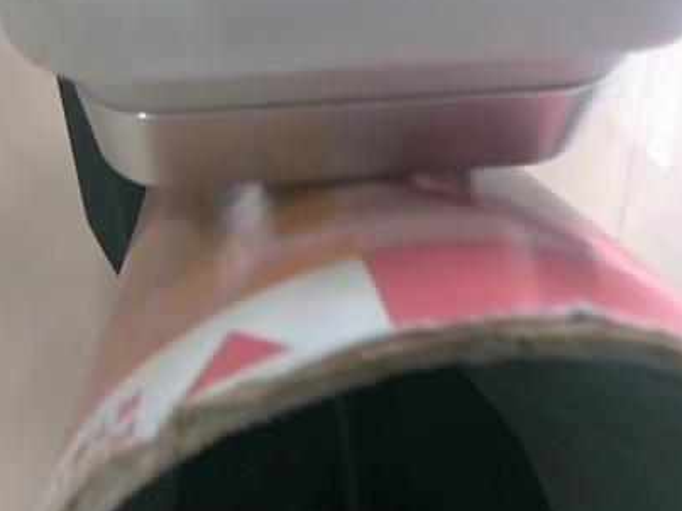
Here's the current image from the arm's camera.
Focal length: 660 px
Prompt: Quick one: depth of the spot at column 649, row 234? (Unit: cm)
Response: 35.6 centimetres from the camera.

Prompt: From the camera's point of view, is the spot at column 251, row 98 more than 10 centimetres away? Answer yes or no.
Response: No.

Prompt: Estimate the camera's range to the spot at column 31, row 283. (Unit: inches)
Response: Roughly 6.0 inches from the viewpoint.

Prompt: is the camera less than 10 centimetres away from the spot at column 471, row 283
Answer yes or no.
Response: Yes.

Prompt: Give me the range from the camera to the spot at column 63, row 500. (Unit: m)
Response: I'd estimate 0.044 metres.

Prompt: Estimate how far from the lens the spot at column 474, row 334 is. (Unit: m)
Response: About 0.040 metres from the camera.

